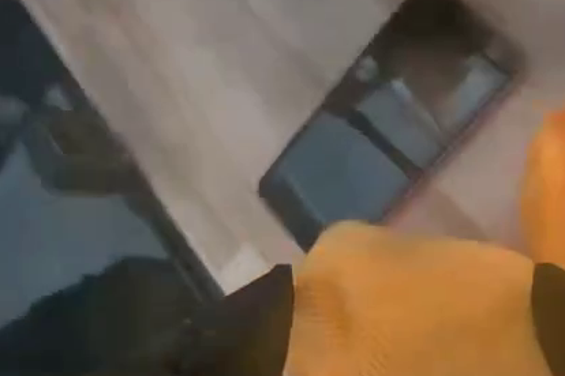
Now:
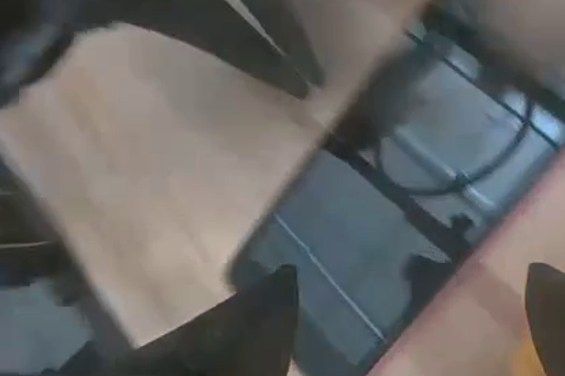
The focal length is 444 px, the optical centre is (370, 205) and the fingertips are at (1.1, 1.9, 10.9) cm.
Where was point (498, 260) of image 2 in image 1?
[448, 184]
